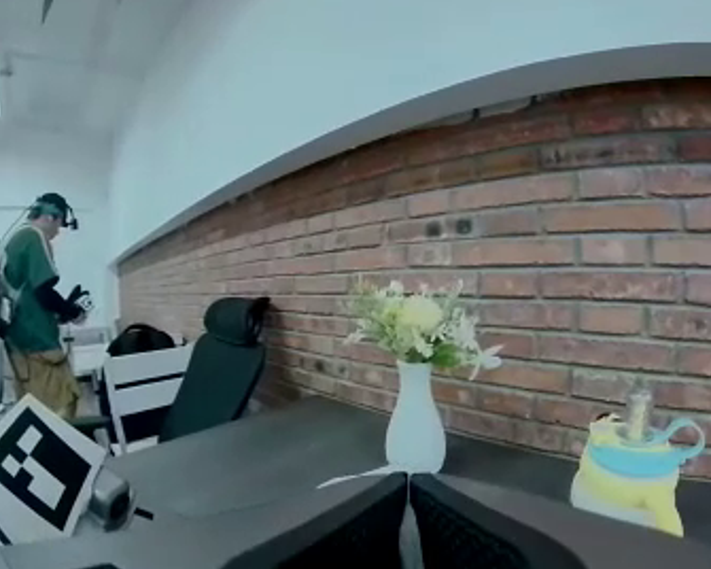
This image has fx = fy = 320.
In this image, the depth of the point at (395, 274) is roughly 74.5 cm.
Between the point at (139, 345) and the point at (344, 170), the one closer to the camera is the point at (344, 170).
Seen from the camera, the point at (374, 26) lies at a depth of 60.2 cm.
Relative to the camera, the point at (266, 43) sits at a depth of 89.5 cm.
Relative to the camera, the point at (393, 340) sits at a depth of 48.9 cm.
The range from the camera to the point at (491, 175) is 58.2 cm.
